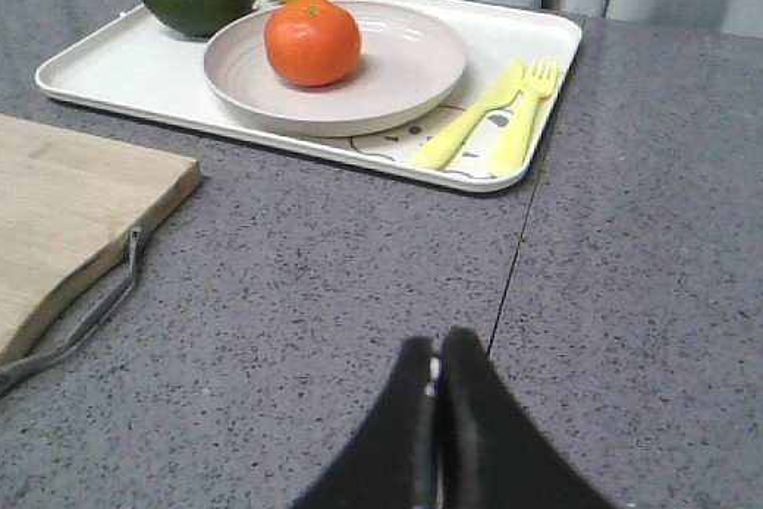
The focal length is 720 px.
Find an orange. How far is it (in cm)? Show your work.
Position in the image: (313, 34)
Edges: (264, 42), (361, 42)
Size in the image = 361 - 264 = 97 px
True size: about 7.0 cm
Distance from the camera = focal length * true size / size in the image = 720 * 7.0 / 97 = 52.0 cm
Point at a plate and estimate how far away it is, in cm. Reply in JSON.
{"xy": [414, 59], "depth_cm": 59.0}
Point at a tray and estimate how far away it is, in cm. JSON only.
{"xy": [134, 68], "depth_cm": 57.4}
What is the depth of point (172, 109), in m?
0.53
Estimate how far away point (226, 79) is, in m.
0.55
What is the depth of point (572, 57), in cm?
58.6
